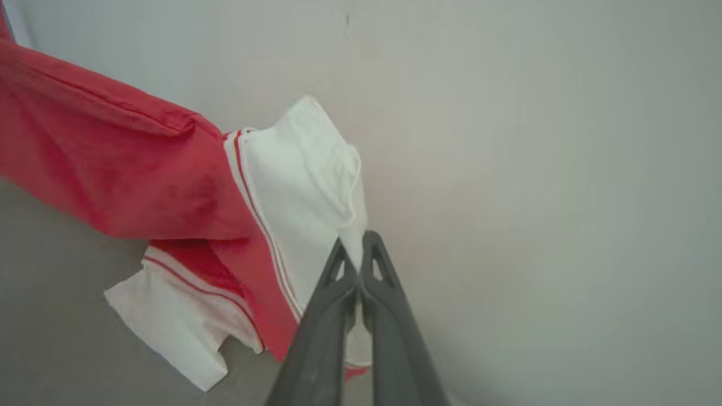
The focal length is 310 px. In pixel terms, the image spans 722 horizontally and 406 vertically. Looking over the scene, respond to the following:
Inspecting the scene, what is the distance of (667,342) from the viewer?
25.6 cm

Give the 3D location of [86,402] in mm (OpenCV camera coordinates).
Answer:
(-190, 138, 206)

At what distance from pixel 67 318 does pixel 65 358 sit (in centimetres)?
3.3

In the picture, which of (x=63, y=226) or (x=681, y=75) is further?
(x=63, y=226)

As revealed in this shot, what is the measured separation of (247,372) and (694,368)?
38.7cm

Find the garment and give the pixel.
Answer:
[121, 171]

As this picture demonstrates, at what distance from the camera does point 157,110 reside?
18.3cm

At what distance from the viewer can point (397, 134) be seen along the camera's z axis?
32.3 centimetres

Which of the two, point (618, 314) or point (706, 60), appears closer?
point (706, 60)

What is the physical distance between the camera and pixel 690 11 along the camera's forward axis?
0.587 ft

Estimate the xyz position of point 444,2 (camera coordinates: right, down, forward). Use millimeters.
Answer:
(69, -166, 255)

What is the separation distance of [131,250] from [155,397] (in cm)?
14.1

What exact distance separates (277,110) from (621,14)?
348 mm

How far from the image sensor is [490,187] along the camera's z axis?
29.1 centimetres

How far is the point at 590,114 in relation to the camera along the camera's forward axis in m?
0.229

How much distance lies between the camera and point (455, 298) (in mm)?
366

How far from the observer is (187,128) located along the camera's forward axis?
0.609 feet

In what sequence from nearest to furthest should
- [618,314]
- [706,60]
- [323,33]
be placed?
[706,60], [618,314], [323,33]
